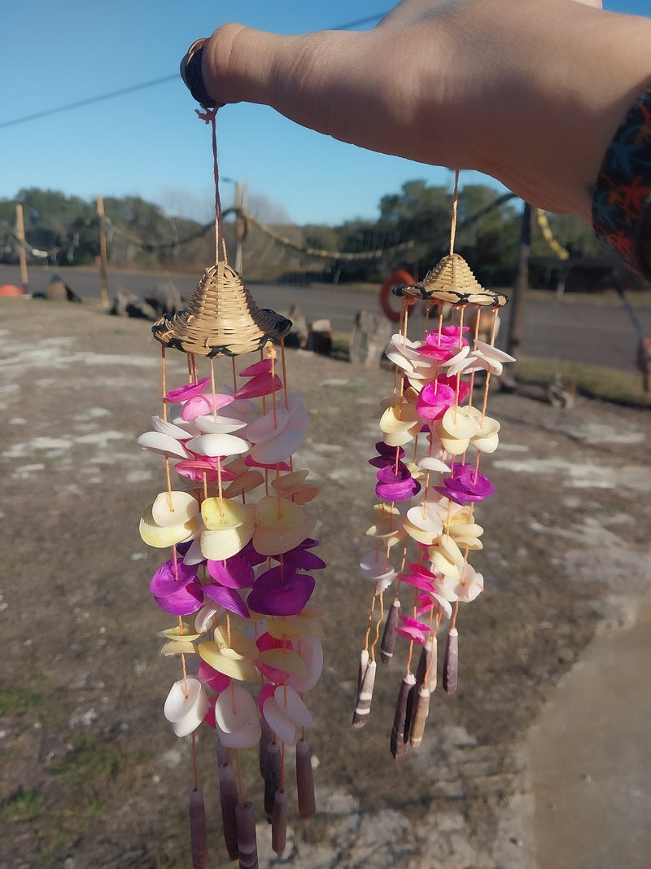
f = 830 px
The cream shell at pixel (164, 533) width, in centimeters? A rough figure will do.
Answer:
2 centimeters
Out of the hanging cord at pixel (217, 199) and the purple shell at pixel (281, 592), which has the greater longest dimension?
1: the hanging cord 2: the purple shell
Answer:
1
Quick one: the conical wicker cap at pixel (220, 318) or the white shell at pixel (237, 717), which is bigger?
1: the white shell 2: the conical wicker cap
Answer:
2
